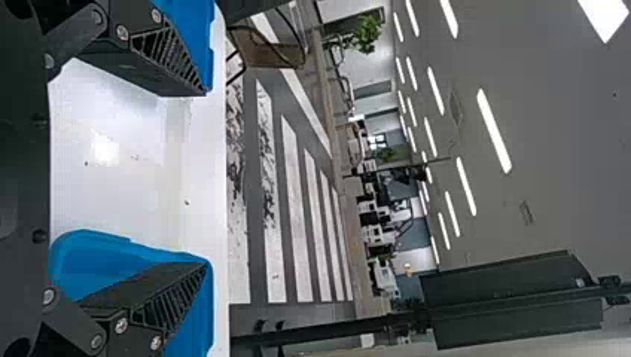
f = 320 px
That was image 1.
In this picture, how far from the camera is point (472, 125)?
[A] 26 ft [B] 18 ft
B

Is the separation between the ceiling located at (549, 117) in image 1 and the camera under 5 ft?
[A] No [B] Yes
A

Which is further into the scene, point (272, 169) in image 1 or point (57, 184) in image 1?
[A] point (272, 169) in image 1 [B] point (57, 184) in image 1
A

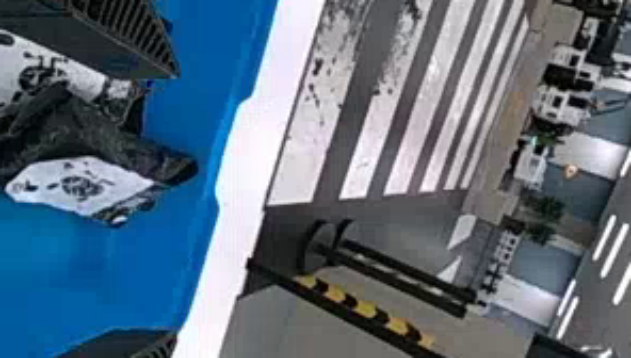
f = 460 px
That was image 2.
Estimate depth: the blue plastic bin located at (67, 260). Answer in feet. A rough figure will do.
1 ft

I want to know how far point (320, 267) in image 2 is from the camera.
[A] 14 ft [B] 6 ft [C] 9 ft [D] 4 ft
C

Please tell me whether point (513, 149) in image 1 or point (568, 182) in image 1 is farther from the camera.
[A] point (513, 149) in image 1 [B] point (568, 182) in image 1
A

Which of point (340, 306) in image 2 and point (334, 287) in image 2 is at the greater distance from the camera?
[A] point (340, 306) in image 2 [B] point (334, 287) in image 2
B

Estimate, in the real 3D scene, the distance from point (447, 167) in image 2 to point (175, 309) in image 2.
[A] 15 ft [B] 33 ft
A

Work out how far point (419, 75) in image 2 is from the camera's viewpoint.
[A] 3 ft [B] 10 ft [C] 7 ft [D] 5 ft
B

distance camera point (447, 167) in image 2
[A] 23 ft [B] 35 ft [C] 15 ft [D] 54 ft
C

